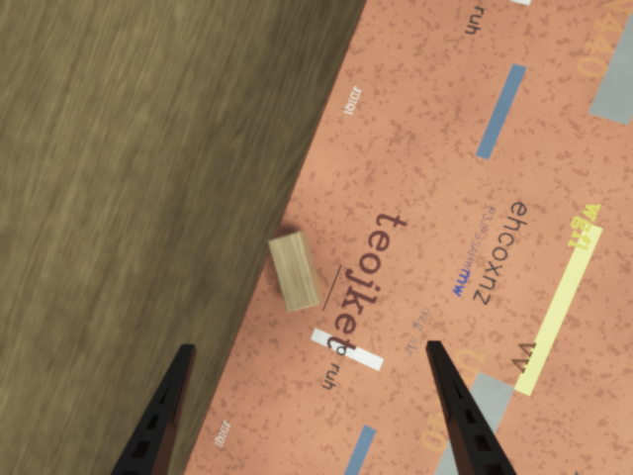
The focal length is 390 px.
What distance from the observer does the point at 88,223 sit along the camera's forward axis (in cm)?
124.8

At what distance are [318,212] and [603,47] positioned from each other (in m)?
0.17

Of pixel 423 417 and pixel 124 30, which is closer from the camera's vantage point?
pixel 423 417

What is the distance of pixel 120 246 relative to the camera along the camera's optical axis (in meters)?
1.22

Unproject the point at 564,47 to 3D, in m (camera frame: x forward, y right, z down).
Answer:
(0.202, 0.128, -0.098)

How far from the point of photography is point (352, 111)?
0.734ft

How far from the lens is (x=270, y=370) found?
0.23m

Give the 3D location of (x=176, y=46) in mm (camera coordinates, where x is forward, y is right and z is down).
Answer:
(1198, -429, -587)

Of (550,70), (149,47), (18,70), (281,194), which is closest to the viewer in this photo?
(550,70)

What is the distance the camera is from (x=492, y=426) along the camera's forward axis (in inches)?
8.06

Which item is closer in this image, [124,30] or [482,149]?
[482,149]

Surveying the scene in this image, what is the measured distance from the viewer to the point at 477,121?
0.688 feet

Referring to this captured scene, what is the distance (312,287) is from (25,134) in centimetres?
151.1

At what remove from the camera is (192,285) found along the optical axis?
1.17m

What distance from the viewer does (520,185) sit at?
0.20m

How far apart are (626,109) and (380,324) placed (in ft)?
0.54

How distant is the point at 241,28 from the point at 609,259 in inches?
47.46
